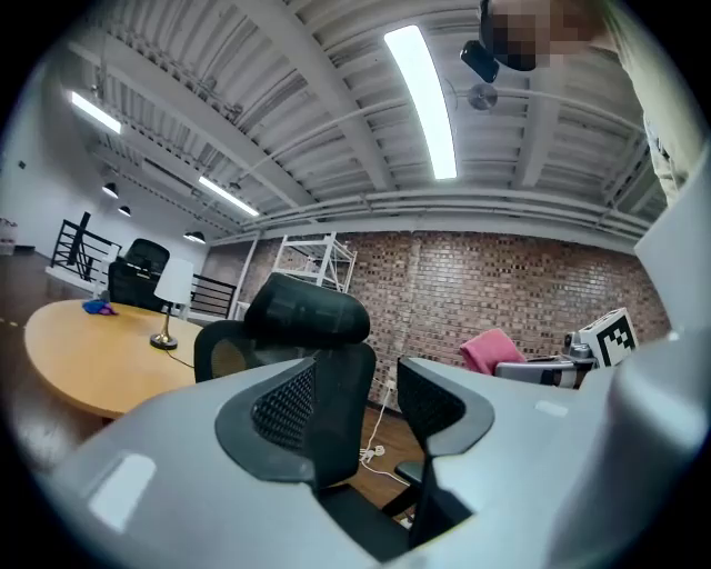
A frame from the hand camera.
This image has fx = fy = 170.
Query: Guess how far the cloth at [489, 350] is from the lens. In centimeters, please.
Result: 18.6 cm
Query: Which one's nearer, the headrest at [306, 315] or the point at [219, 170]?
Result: the headrest at [306, 315]
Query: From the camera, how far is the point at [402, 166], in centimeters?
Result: 185.3 cm
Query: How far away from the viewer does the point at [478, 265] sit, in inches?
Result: 67.5 in
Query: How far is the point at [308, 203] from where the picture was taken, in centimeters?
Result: 282.9 cm
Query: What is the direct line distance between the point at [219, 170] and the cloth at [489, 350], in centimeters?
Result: 416.0 cm
